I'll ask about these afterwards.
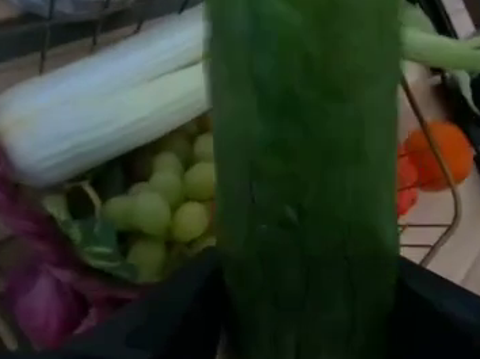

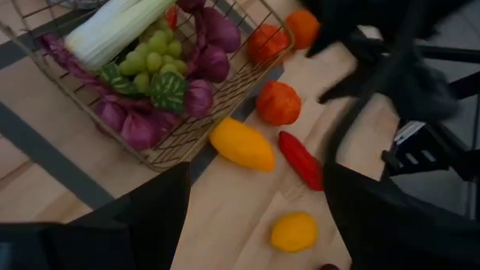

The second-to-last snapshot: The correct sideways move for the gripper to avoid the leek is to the right.
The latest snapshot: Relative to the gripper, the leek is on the left.
